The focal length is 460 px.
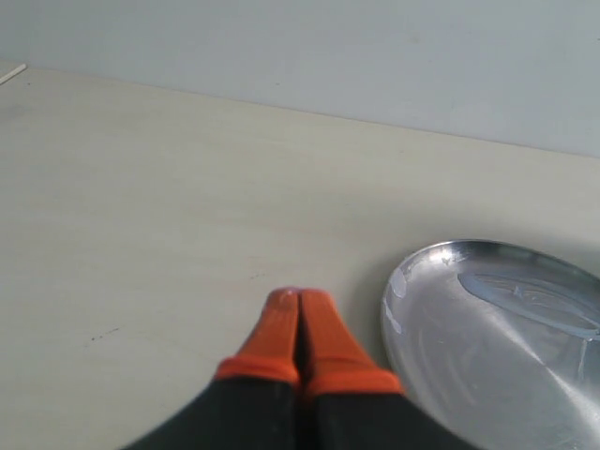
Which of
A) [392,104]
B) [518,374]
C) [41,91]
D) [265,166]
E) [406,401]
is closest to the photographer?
[406,401]

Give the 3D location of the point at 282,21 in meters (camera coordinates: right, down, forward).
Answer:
(-0.020, -0.236, 0.598)

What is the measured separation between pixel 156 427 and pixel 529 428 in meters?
0.23

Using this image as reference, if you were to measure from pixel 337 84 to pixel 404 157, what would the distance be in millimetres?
144

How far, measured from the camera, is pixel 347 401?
0.232 feet

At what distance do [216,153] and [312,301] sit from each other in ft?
1.44

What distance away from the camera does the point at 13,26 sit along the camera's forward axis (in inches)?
24.05

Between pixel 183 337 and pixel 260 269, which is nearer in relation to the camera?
pixel 183 337

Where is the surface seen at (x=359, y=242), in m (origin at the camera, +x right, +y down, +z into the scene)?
(0.058, 0.036, 0.433)

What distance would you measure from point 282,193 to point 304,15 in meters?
0.26

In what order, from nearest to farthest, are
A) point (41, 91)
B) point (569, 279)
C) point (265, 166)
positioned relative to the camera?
point (569, 279) → point (265, 166) → point (41, 91)

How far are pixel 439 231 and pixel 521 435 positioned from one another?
0.21m

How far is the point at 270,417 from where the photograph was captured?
6.5cm

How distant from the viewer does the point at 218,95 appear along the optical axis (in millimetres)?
657

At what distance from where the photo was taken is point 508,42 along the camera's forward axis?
1.984 ft

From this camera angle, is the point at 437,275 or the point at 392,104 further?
the point at 392,104

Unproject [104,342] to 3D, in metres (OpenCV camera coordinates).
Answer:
(-0.126, 0.090, 0.303)

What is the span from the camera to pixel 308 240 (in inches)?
16.63

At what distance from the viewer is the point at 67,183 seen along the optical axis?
0.44 m

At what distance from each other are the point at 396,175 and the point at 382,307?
0.24 meters

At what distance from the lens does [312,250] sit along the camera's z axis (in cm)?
41.2

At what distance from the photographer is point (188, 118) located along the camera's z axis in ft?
1.93
